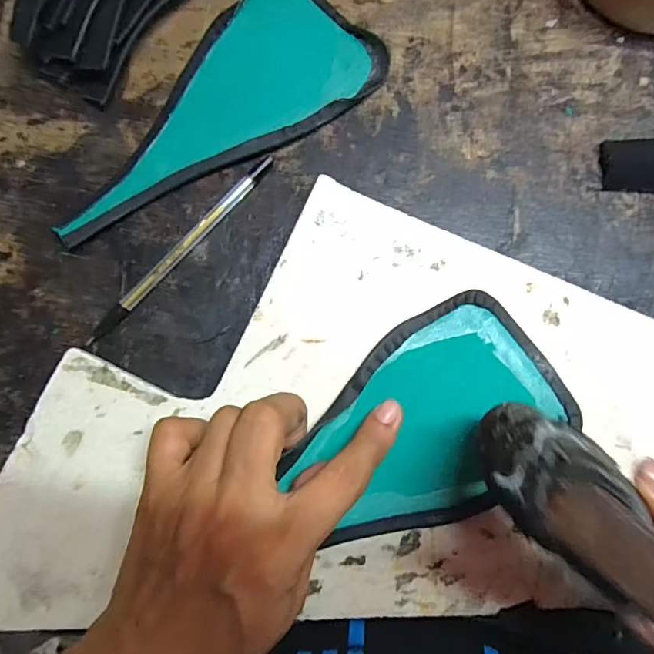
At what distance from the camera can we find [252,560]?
0.174 meters

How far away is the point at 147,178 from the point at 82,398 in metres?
0.128

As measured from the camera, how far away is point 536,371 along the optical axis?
0.223m

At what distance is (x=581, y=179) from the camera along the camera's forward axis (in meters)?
0.262

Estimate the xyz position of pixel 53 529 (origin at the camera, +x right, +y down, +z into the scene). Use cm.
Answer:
(-13.0, 9.6, 22.2)

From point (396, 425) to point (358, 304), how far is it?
0.062m

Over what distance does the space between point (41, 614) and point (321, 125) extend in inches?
11.35

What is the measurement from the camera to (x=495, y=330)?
0.226 m

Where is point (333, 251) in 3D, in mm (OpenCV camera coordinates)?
(3, -39, 237)

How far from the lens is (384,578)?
0.218 metres

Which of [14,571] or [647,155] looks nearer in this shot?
[14,571]

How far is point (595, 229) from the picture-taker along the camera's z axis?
259 millimetres

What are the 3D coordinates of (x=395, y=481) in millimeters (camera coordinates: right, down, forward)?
(32, 72, 220)

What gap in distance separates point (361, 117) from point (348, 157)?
2.6cm

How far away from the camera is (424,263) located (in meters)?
0.235

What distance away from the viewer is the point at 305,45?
0.886ft

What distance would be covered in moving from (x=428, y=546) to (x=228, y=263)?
177 millimetres

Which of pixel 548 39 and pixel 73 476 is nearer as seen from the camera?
pixel 73 476

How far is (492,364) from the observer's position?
0.735 feet

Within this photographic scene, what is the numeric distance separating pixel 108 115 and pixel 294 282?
160 millimetres
